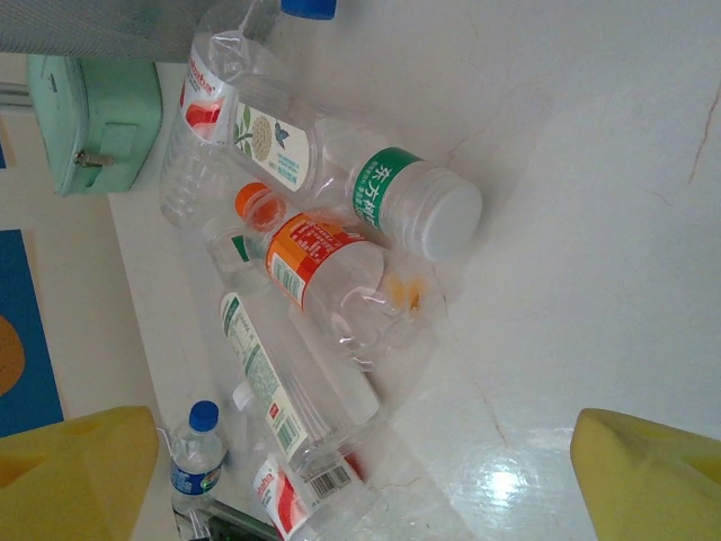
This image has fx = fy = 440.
Query: Is the point at (704, 224) in front of the point at (144, 438), as seen from the camera?
Result: no
Query: How far is the point at (670, 86) to the point at (704, 224)? In inches, please.
Result: 1.9
Query: Checking: how far is the point at (356, 490) from the point at (549, 346)? In inches, please.
Result: 7.4
Query: checking depth order, the point at (246, 92) or the point at (549, 346) nearer the camera?
Result: point at (549, 346)
Query: Identify the one closer to the camera: the point at (268, 95) or the point at (356, 490).
Result: point at (268, 95)
